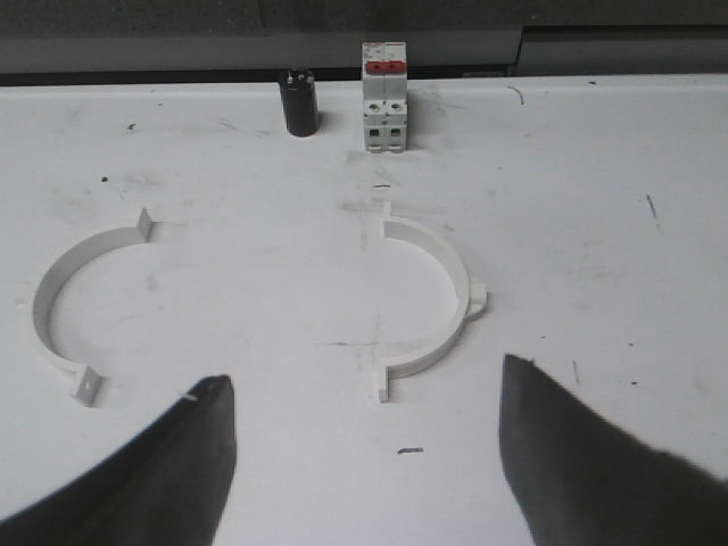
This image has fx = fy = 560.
Which one is deeper in the image, the spot at pixel [577, 223] or the spot at pixel [698, 336]?
1: the spot at pixel [698, 336] 2: the spot at pixel [577, 223]
2
i need the depth for the spot at pixel [286, 452]
1: 0.342 meters 2: 0.230 meters
1
Hey, which is nearer the camera, the spot at pixel [148, 250] or the spot at pixel [139, 494]?
1: the spot at pixel [139, 494] 2: the spot at pixel [148, 250]
1
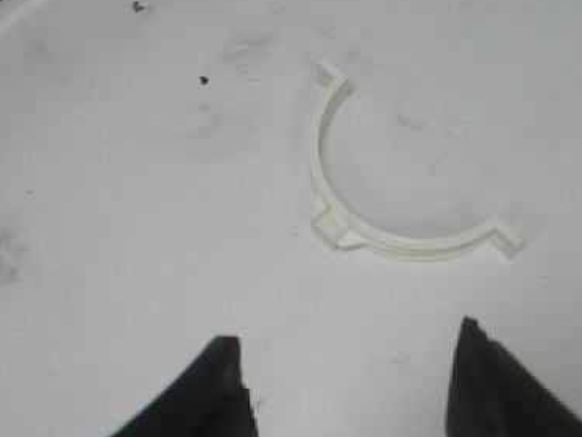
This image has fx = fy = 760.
Which one is deeper in the image, the spot at pixel [571, 422] or the spot at pixel [551, 102]?
1: the spot at pixel [571, 422] 2: the spot at pixel [551, 102]
2
i need the depth for the spot at pixel [33, 213]
1: 0.883 meters 2: 1.837 meters 3: 0.424 meters
3
